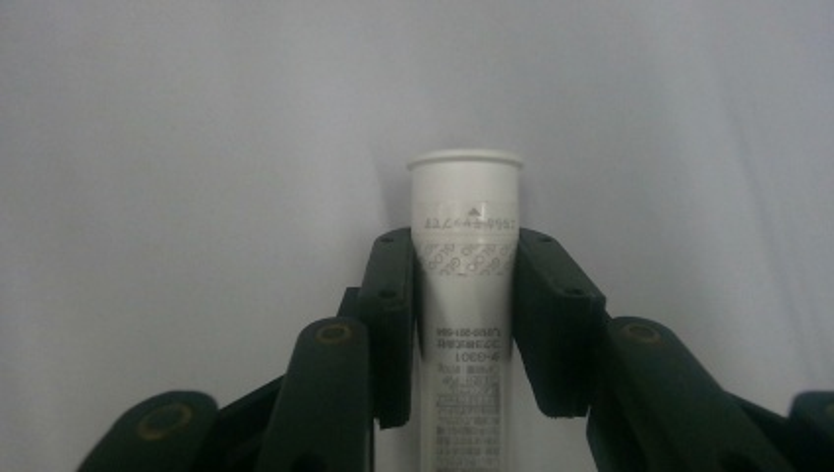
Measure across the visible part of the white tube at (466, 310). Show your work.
Actual span ~ 1.6 cm
Edges: (421, 310), (508, 310)
Span in the image = 508 - 421 = 87 px
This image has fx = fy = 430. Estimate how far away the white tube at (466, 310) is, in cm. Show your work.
Depth = focal length * actual span / span in the image = 430 * 1.6 / 87 = 7.9 cm
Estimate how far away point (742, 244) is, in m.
0.11
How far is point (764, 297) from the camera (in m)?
0.11
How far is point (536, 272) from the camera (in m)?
0.07
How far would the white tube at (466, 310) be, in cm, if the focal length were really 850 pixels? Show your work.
Depth = focal length * actual span / span in the image = 850 * 1.6 / 87 = 15.6 cm
